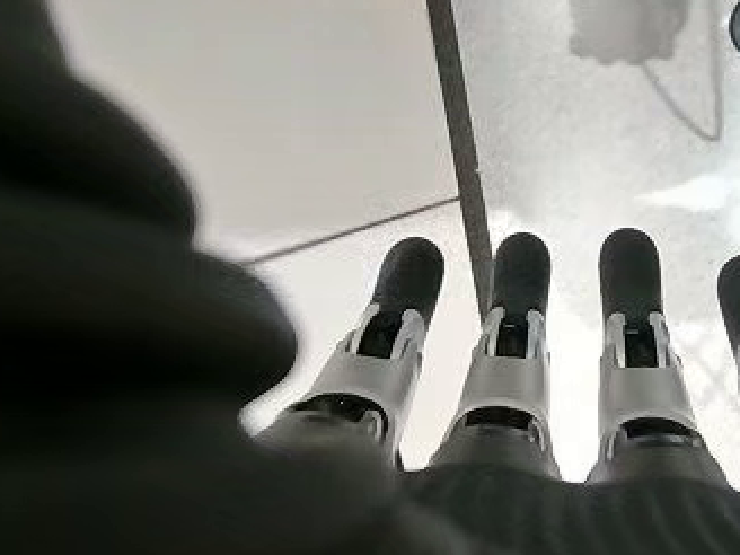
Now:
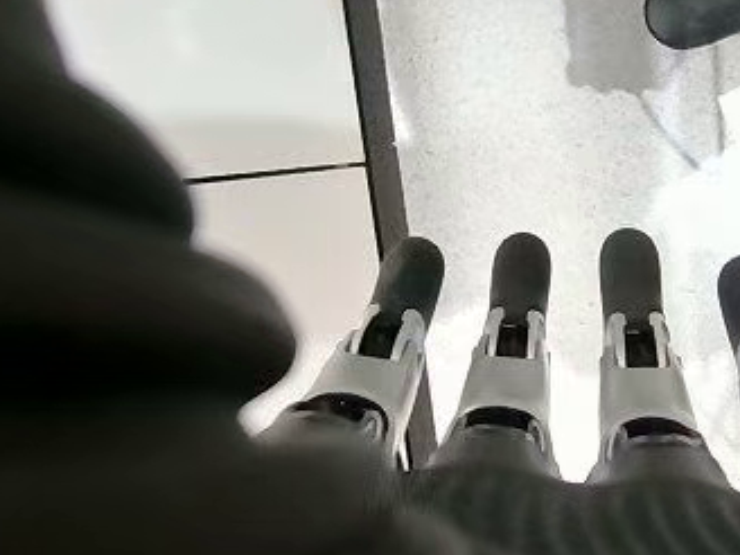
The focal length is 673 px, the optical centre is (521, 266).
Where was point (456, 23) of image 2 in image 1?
[536, 52]
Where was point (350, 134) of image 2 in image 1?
[443, 168]
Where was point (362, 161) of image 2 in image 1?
[455, 195]
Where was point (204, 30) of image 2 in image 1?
[323, 93]
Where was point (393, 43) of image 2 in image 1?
[473, 74]
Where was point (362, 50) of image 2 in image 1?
[449, 87]
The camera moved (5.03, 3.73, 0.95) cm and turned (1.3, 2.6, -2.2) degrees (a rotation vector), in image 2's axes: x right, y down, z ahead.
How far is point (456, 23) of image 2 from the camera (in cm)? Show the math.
In image 1: (536, 52)
Lens distortion: small
With the camera's turn undone = (536, 52) rotated by (-1.3, -2.6, 2.2) degrees = (513, 69)
Parallax in x = 513 - 456 = 57 px
Pixels from centre = 513 - 521 = -8 px
Depth = (focal length × move right - pixels from centre × move ahead) / parallax = (673 × 5.03 - (-8) × 0.95) / 57 = (3385.19 - (-7.6)) / 57 = 3392.79 / 57 = 59.5 cm
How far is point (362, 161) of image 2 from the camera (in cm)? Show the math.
In image 1: (455, 195)
Lens distortion: small
With the camera's turn undone = (455, 195) rotated by (-1.3, -2.6, 2.2) degrees = (427, 207)
Parallax in x = 427 - 362 = 65 px
Pixels from centre = 427 - 521 = -94 px
Depth = (focal length × move right - pixels from centre × move ahead) / parallax = (673 × 5.03 - (-94) × 0.95) / 65 = (3385.19 - (-89.3)) / 65 = 3474.49 / 65 = 53.5 cm
